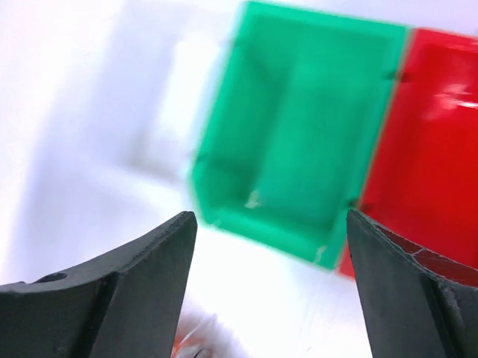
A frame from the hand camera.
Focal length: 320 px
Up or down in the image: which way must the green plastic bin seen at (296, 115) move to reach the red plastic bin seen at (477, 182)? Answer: down
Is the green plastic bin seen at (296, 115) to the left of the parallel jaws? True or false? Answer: false
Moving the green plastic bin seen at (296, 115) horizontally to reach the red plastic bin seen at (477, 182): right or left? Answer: right
